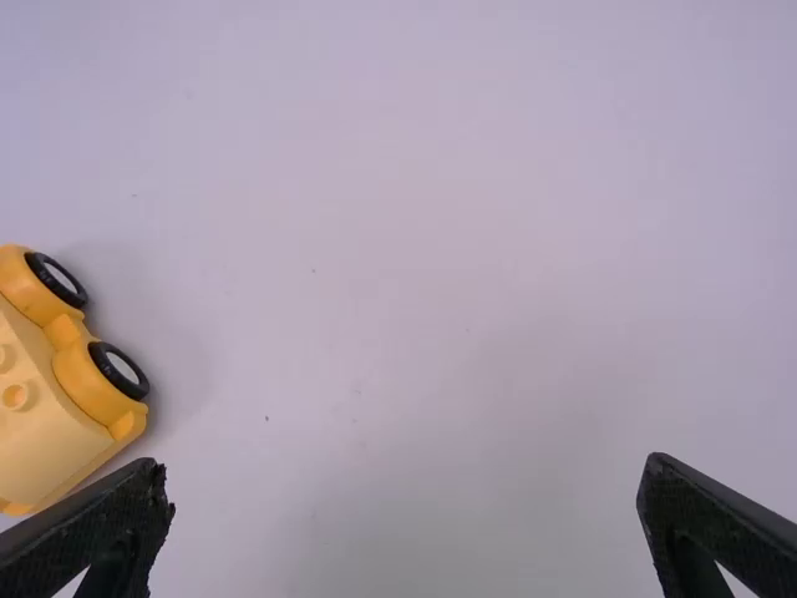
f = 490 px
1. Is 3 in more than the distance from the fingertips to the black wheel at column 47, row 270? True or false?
false
